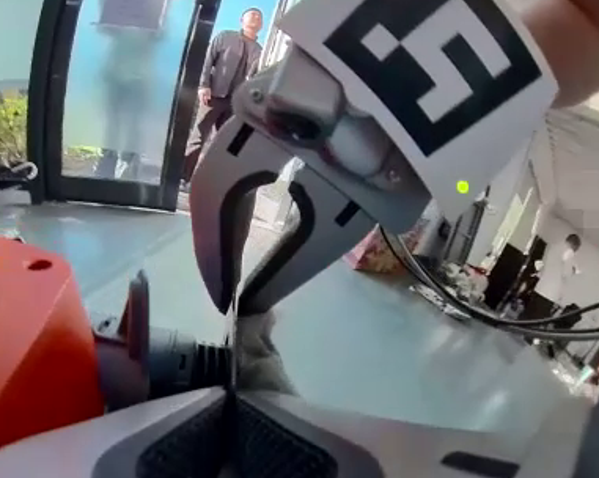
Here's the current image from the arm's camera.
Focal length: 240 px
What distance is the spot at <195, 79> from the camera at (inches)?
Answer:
47.6 in.
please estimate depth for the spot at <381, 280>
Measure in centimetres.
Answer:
184.3 cm.
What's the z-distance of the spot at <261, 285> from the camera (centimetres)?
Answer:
15.1 cm.
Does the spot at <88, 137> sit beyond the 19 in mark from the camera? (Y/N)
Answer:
Y.
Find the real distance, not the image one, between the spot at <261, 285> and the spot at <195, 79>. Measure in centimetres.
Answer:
154.6 cm.
